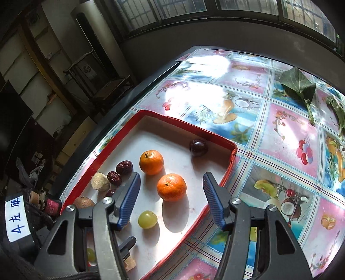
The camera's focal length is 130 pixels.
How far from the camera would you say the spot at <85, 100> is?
Around 140.3 centimeters.
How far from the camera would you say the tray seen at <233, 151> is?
Around 15.2 centimeters.
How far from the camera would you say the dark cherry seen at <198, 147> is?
Around 17.9 centimeters.
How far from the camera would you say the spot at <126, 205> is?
Around 7.4 centimeters.
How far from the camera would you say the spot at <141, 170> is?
Around 21.0 centimeters.
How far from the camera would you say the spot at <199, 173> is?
Around 17.8 centimeters.
